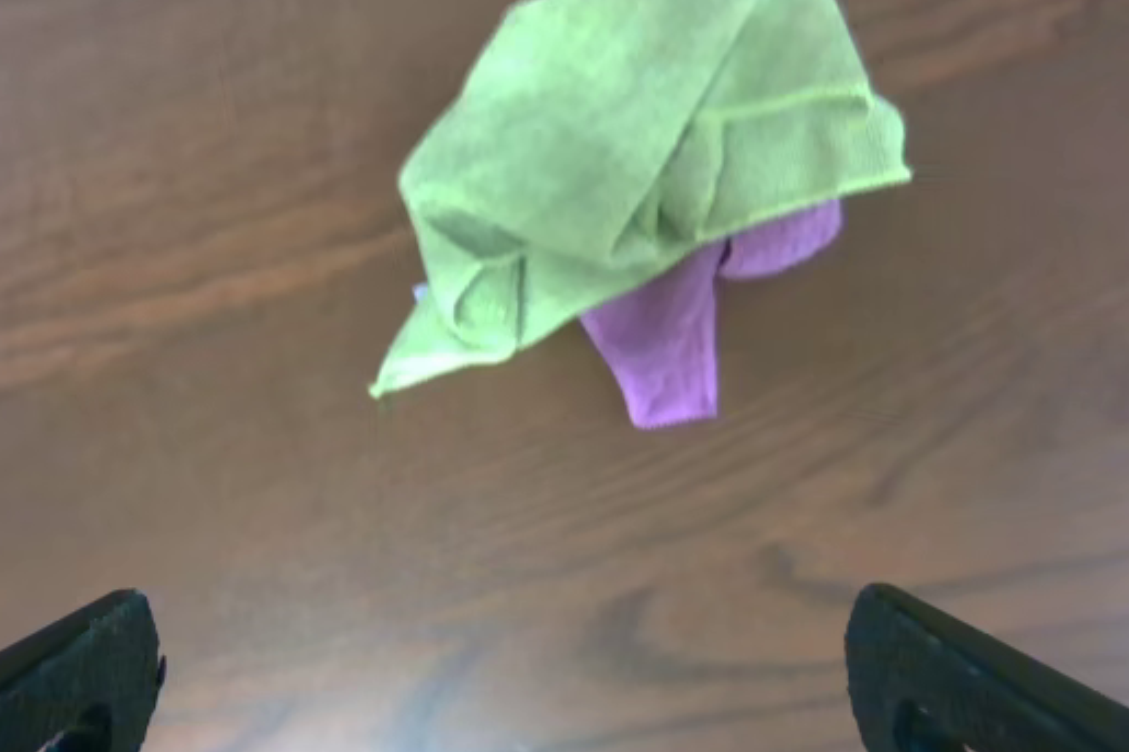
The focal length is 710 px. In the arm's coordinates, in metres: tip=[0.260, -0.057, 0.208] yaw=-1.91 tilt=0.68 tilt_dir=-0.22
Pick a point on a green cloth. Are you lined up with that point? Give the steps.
Green cloth: pixel (665, 117)
Spot straight below the gripper: (541, 587)
Offset right in the picture ≈ 0.051 m
Offset up in the picture ≈ 0.176 m
Picture right, in the arm's axes = (cos(yaw), sin(yaw)) = (cos(-1.91), sin(-1.91)) = (-0.333, -0.943)
Picture up, in the arm's axes = (-sin(yaw), cos(yaw)) = (0.943, -0.333)
Move = offset right · picture right + offset up · picture up = 0.051 · (-0.333, -0.943) + 0.176 · (0.943, -0.333) = (0.149, -0.107) m
New position = tip + move = (0.260, -0.057) + (0.149, -0.107) = (0.409, -0.164) m
Distance to move = √(0.149² + (-0.107)²) = 0.183 m
Lined up (within 0.02 m)? 0.183 ≥ 0.02, so no
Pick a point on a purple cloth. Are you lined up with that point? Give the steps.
Purple cloth: pixel (652, 329)
Spot straight below the gripper: (541, 587)
Offset right in the picture ≈ 0.048 m
Offset up in the picture ≈ 0.106 m
Picture right, in the arm's axes = (cos(yaw), sin(yaw)) = (cos(-1.91), sin(-1.91)) = (-0.333, -0.943)
Picture up, in the arm's axes = (-sin(yaw), cos(yaw)) = (0.943, -0.333)
Move = offset right · picture right + offset up · picture up = 0.048 · (-0.333, -0.943) + 0.106 · (0.943, -0.333) = (0.084, -0.081) m
New position = tip + move = (0.260, -0.057) + (0.084, -0.081) = (0.344, -0.138) m
Distance to move = √(0.084² + (-0.081)²) = 0.117 m
Lined up (within 0.02 m)? 0.117 ≥ 0.02, so no
